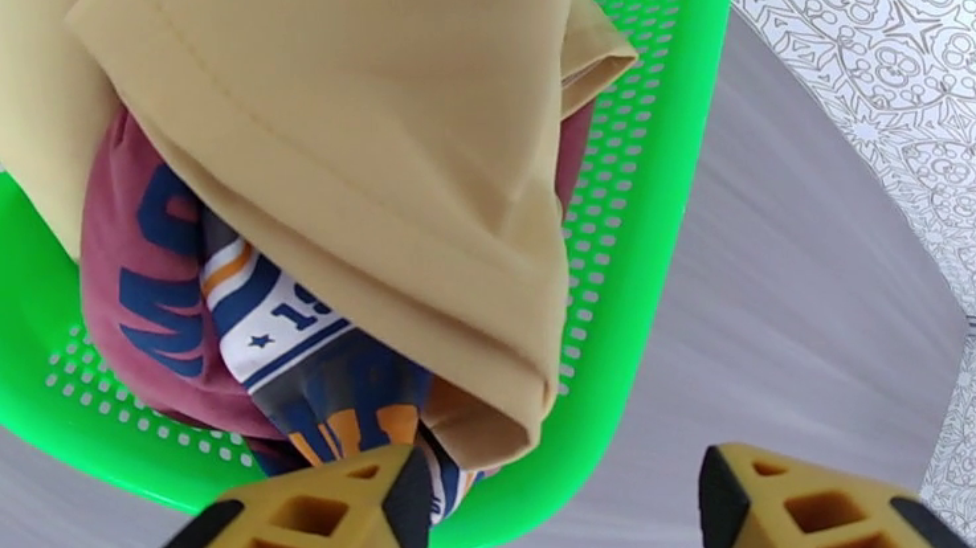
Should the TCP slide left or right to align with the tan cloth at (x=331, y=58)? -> Left.
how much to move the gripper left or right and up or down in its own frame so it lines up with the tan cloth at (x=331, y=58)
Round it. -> Left: 4cm and up: 7cm.
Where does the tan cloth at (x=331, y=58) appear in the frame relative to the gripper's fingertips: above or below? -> Above.
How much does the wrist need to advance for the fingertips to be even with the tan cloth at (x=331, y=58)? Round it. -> Around 4cm.
